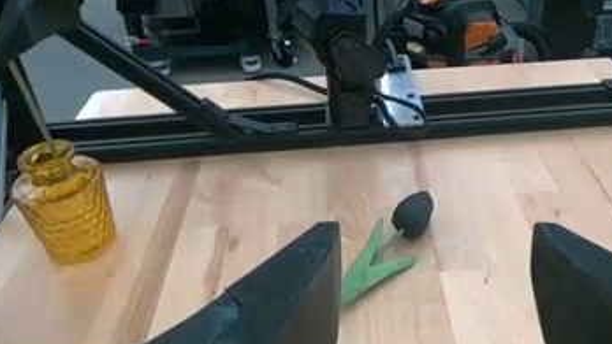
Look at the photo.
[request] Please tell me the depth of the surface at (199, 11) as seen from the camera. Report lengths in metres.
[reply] 2.859 m
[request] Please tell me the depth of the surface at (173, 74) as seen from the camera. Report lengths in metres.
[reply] 2.880 m
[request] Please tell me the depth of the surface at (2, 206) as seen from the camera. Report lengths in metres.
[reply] 0.623 m
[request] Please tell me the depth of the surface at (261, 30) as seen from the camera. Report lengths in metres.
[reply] 2.992 m
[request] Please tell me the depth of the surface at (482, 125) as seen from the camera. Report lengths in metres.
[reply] 0.642 m
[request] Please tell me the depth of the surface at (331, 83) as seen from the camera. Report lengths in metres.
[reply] 0.632 m
